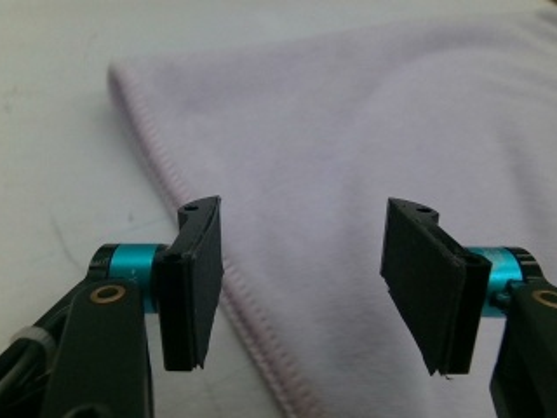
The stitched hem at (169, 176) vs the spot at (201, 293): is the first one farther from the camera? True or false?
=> true
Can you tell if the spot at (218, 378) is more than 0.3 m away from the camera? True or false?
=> false
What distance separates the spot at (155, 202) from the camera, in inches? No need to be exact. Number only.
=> 5
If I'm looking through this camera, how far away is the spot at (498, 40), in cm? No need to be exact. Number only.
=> 30
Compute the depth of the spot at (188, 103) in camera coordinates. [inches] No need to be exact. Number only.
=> 7
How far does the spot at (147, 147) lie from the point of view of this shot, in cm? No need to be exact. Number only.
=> 15
